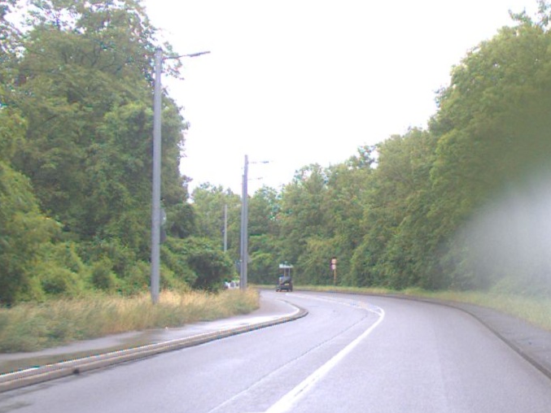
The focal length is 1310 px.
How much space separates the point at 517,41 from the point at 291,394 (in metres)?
57.0

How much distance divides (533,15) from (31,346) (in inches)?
1901

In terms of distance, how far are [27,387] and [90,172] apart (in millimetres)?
52433

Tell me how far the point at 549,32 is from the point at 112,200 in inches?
983

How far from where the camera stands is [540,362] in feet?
72.1

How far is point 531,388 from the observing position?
17.6m

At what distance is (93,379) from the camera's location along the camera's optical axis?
20389mm

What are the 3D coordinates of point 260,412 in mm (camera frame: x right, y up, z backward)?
(-172, -2300, -15458)

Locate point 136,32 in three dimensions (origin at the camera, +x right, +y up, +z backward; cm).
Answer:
(-722, 872, -7194)

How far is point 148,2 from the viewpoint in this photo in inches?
2778

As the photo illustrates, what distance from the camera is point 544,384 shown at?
18.2 meters

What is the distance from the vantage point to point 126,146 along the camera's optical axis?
63.6 meters

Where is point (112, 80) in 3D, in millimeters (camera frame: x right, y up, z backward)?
(-8085, 6015, -68497)

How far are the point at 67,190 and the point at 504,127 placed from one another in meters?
27.0

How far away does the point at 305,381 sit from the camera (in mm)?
19763

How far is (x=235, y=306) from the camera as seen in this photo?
5864cm

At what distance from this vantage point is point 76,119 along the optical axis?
6915 cm
